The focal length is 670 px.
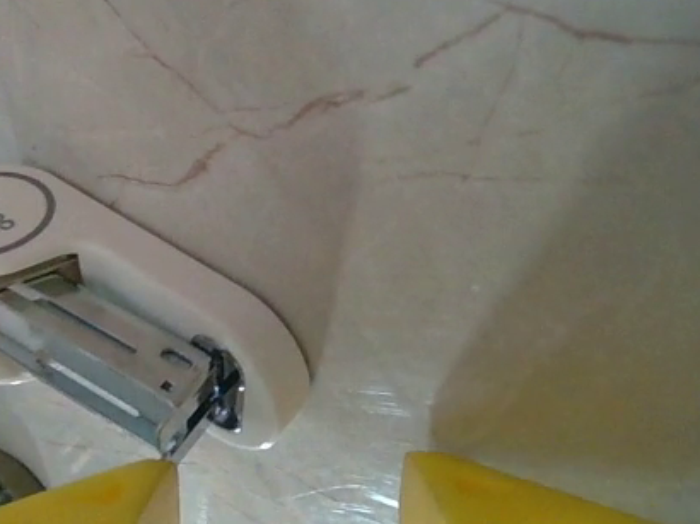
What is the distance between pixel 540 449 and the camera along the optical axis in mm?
81

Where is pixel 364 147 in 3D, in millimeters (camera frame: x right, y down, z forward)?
(1, -12, 71)

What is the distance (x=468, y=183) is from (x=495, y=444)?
1.39 inches

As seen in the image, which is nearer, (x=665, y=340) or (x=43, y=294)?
(x=665, y=340)

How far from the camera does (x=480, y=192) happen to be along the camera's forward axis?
6.7cm

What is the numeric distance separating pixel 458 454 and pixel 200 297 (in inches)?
1.57

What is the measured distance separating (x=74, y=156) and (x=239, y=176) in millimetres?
35

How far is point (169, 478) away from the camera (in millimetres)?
86

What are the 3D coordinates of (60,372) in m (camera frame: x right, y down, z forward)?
(-0.041, 0.016, 0.092)

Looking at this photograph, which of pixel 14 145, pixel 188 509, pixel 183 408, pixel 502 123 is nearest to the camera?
pixel 502 123

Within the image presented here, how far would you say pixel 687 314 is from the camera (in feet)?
0.205

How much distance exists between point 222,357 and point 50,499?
28mm

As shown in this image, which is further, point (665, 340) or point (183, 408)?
point (183, 408)

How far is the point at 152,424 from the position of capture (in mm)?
87

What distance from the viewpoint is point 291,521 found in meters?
0.126

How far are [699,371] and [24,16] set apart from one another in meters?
0.093

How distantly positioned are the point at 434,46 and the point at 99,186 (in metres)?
0.063

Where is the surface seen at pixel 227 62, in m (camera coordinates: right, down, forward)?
(-0.014, -0.023, 0.074)

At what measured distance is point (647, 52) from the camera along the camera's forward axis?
5.2cm

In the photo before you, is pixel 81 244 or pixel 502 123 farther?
pixel 81 244

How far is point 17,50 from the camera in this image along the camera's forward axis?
0.311 feet

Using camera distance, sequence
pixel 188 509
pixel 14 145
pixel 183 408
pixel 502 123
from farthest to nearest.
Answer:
pixel 188 509 → pixel 14 145 → pixel 183 408 → pixel 502 123

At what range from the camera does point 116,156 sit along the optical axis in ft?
0.312
